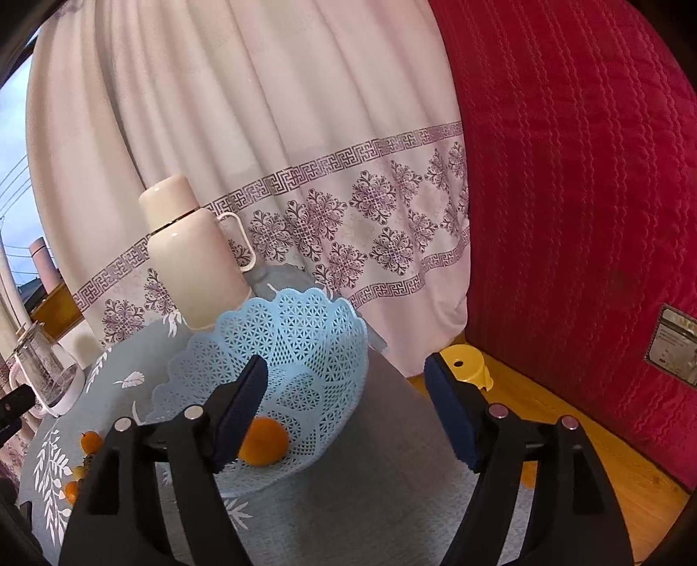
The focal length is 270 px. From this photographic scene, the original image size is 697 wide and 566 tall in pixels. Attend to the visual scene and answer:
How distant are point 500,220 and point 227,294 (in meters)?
0.841

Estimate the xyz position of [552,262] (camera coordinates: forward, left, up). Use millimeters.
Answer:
(630, -620, 73)

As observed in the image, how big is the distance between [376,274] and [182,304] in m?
0.559

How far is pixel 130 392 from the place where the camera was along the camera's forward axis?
29.1cm

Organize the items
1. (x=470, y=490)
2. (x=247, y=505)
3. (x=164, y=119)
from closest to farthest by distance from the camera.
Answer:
(x=470, y=490), (x=247, y=505), (x=164, y=119)

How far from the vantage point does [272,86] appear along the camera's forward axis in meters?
0.496

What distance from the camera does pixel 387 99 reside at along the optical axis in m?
0.615

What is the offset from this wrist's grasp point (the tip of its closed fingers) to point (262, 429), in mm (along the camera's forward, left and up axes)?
(36, 60, -65)

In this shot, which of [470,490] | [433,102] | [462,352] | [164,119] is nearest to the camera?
[470,490]

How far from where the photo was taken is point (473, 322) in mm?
1039

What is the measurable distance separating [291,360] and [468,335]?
1023mm

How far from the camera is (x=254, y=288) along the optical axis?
0.462 m

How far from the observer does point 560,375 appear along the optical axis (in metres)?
0.669

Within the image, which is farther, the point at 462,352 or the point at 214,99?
the point at 462,352

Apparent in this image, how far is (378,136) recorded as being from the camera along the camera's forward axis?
62.8 cm

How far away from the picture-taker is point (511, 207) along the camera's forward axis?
717 mm

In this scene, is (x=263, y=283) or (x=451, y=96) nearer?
(x=263, y=283)

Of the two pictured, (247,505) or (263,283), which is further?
(263,283)

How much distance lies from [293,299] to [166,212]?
223 mm

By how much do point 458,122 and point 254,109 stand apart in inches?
27.41

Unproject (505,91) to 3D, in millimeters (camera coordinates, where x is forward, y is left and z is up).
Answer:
(541, -486, 597)

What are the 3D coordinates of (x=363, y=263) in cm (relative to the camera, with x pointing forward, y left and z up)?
(77.7, -5.2, 6.8)

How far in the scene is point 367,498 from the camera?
0.129 meters

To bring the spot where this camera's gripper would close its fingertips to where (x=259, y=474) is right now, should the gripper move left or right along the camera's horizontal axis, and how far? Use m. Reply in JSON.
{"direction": "left", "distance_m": 0.061}

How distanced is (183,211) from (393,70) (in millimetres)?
698

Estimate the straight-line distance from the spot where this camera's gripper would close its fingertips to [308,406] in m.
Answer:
0.112

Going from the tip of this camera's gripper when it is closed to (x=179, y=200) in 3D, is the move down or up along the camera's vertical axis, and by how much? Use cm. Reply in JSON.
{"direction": "up", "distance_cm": 15.6}
